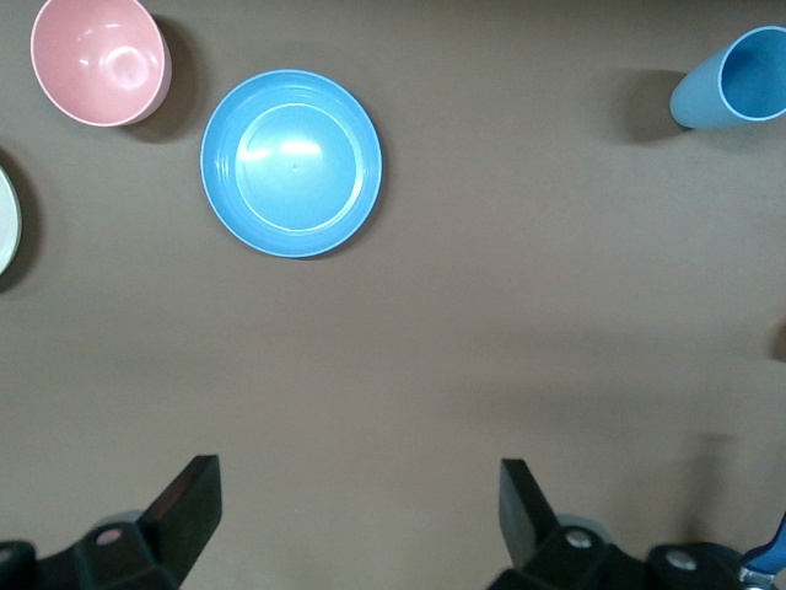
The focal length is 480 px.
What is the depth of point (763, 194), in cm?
52.7
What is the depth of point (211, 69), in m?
0.522
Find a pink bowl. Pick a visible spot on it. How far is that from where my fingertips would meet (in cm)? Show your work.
Where the fingertips would meet: pixel (364, 470), depth ≈ 16.4 cm
Pink bowl: pixel (102, 64), depth ≈ 50.7 cm
Forward = object depth − fingertip depth = 50.7 − 16.4 = 34.3 cm
Right of the fingertips ≈ -30.6 cm
Down from the fingertips ≈ -31.0 cm
Total distance = √(forward² + right² + down²) = √(34.3² + (-30.6)² + (-31.0)²) = 55.4 cm
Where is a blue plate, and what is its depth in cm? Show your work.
Location: (290, 144)
Edge pixels: (291, 70), (291, 256)
Apparent span = 256 − 70 = 186 px
Actual span ≈ 19.8 cm
Distance from the camera = focal length × actual span / apparent span = 480 × 19.8 / 186 = 51.1 cm
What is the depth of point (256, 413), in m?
0.587
